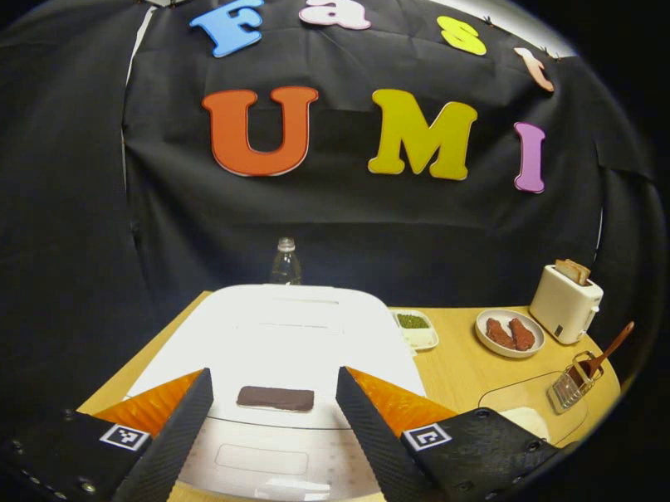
pixel (482, 304) camera range = 840mm.
camera-to-pixel (218, 241) distance = 724mm.
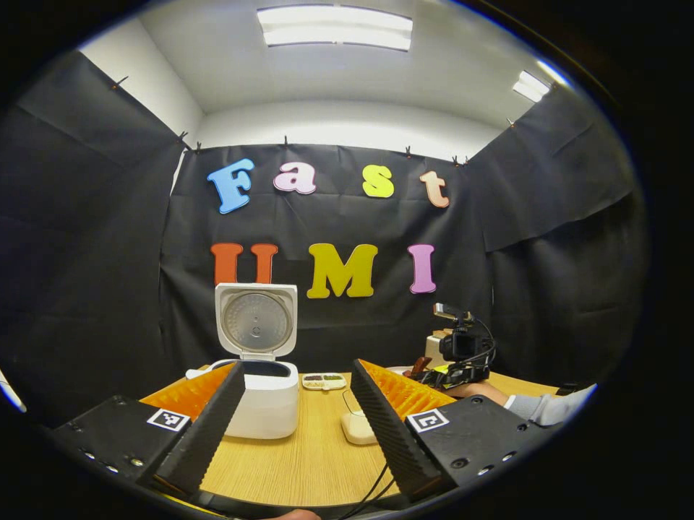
the rice cooker at pixel (262, 393) camera range = 303mm.
camera-to-pixel (341, 198) distance = 1115mm.
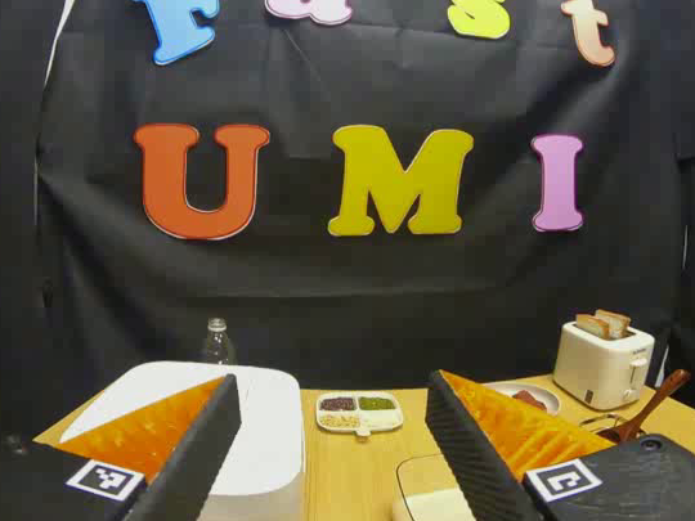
pixel (669, 67) camera range = 754mm.
camera-to-white rice cooker at pixel (250, 477) distance = 284mm.
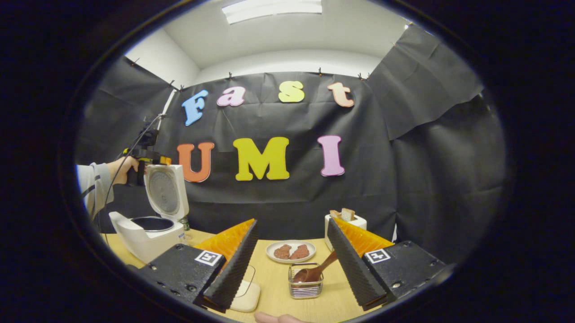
the white toaster at pixel (359, 222) camera range = 426mm.
camera-to-pixel (352, 184) distance = 876mm.
